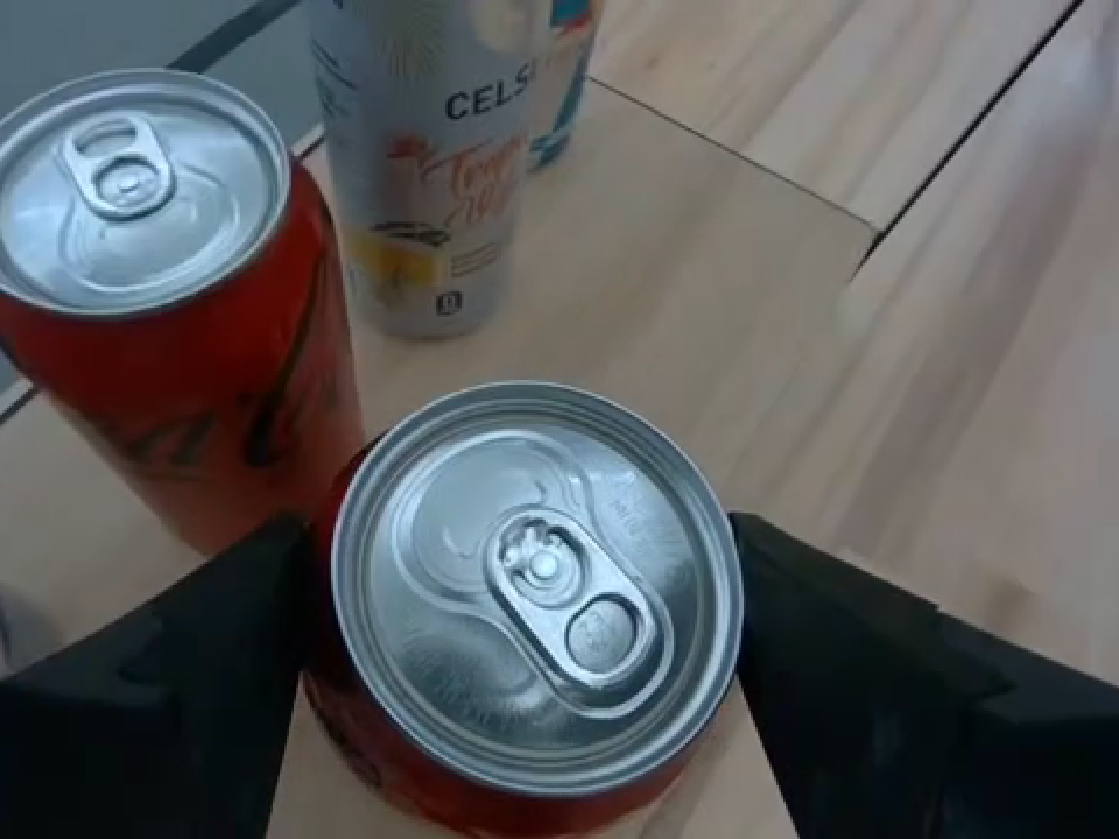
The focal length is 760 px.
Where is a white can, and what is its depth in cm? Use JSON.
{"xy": [420, 59], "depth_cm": 15.8}
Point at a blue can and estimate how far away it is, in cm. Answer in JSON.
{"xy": [560, 78], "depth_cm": 25.1}
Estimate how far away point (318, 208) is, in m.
0.14
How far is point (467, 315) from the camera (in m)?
0.25
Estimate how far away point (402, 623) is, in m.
0.09
